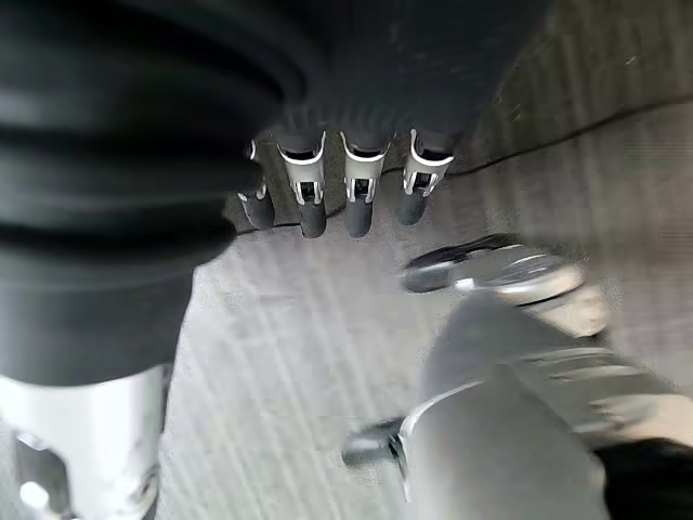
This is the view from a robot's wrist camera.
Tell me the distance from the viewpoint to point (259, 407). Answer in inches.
Approximately 31.1 inches.
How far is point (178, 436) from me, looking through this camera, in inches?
About 33.6 inches.
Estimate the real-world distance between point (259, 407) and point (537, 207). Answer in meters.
approx 0.697 meters
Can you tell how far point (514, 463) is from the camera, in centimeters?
It's about 16.3 centimeters away.
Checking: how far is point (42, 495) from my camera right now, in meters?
Approximately 0.086 meters.
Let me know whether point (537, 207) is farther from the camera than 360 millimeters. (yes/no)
yes
